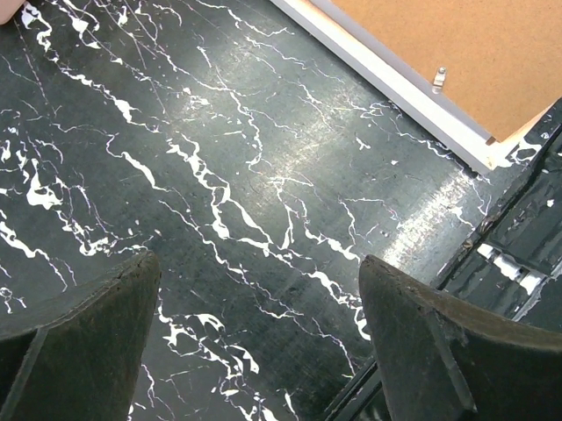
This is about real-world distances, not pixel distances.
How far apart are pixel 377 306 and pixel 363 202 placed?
0.25 m

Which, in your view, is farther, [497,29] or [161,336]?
[161,336]

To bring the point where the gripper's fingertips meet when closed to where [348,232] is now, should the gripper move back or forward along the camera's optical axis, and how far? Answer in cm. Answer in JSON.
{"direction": "forward", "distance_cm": 21.6}

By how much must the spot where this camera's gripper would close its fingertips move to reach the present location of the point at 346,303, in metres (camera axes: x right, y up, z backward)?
(0.070, -0.068, -0.210)

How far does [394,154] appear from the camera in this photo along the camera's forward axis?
37.0 centimetres

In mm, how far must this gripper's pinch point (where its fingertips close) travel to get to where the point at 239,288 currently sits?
224

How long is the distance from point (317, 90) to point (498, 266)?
0.24 metres

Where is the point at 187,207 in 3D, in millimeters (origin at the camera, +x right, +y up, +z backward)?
(-93, 3, -373)

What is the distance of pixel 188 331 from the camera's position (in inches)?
14.22

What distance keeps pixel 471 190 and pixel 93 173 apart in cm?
37.3

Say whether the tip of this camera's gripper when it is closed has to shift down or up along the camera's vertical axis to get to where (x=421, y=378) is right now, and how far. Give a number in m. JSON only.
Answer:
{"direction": "down", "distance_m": 0.022}

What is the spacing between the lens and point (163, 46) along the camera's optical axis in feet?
1.28

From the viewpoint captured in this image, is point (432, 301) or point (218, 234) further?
point (218, 234)

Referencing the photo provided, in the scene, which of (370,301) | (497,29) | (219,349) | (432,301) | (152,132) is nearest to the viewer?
(432,301)

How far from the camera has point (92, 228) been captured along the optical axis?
37.5cm

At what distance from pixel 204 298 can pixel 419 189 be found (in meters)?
0.23

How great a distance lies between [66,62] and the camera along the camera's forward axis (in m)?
0.39

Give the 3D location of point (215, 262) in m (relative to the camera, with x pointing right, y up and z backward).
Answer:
(-0.064, -0.051, -0.366)

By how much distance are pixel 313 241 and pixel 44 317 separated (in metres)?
0.30

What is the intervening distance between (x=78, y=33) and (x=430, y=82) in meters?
0.36

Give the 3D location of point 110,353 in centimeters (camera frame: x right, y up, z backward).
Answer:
(-4.6, -3.9, -10.0)

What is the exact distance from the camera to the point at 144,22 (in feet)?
1.29

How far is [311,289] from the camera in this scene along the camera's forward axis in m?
0.36

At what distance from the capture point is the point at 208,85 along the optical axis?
0.38 m

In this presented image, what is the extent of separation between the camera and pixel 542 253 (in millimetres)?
357

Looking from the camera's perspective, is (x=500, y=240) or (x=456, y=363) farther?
(x=500, y=240)

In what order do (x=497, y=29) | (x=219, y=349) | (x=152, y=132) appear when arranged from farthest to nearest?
(x=152, y=132) > (x=219, y=349) > (x=497, y=29)
